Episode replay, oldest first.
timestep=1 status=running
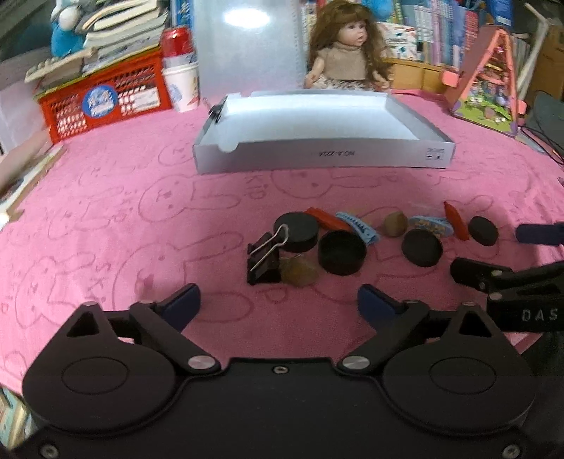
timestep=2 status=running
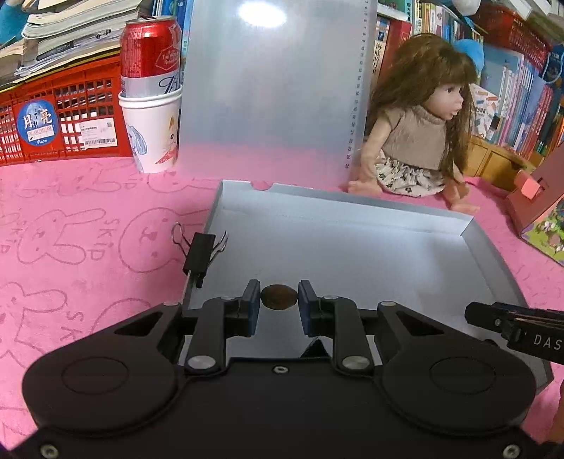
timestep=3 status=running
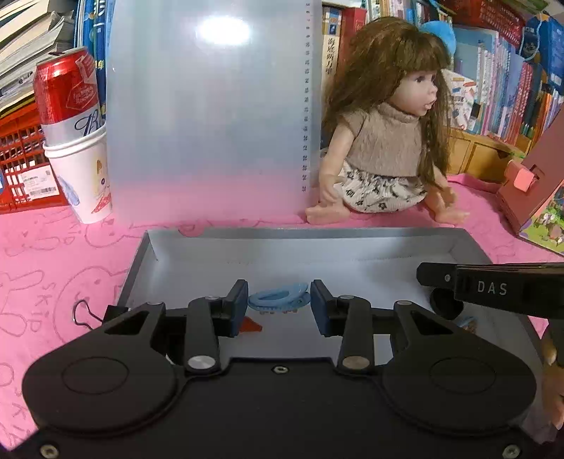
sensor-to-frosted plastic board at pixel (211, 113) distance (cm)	24
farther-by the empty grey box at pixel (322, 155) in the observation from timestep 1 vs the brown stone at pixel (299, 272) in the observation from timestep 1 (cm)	10
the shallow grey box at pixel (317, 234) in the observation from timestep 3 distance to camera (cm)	21
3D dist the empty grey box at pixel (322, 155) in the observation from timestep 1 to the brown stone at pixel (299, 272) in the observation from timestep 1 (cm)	14
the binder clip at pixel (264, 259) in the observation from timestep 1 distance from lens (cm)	17
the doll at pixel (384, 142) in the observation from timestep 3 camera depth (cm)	27
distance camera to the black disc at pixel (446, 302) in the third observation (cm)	18
